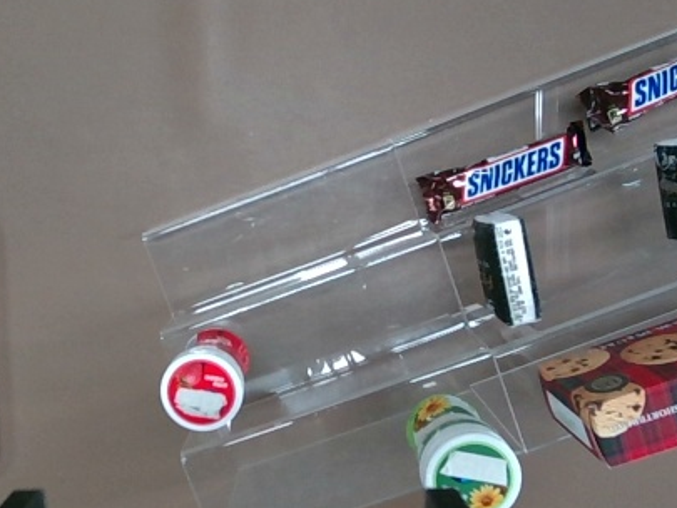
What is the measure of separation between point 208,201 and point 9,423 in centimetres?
27.0

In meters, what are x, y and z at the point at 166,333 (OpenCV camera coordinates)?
(-0.141, 0.065, 0.535)

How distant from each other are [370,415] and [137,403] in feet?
0.676

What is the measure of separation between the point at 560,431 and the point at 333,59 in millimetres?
339

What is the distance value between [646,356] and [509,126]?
22.7 centimetres

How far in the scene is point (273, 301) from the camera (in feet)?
1.856

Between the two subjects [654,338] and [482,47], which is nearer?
[654,338]

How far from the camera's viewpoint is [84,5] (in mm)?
539

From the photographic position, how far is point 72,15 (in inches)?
21.26

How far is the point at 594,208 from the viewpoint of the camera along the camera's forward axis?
57.1 centimetres

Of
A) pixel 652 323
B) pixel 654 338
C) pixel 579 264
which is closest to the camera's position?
pixel 654 338

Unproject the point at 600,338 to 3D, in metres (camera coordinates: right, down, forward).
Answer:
(0.211, 0.069, 0.557)

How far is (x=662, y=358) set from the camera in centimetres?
40.6

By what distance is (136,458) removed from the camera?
22.84 inches

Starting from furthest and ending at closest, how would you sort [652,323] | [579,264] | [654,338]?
[579,264] → [652,323] → [654,338]

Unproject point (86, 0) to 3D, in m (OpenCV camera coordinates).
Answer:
(-0.208, -0.209, 0.539)

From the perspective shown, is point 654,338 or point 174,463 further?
point 174,463

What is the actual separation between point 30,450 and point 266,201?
309 millimetres

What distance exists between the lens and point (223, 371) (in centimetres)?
41.3

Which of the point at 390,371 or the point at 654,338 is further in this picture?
the point at 390,371

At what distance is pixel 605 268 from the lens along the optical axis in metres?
0.578

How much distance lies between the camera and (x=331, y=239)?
56.6cm

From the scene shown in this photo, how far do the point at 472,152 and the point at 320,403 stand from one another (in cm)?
24.4
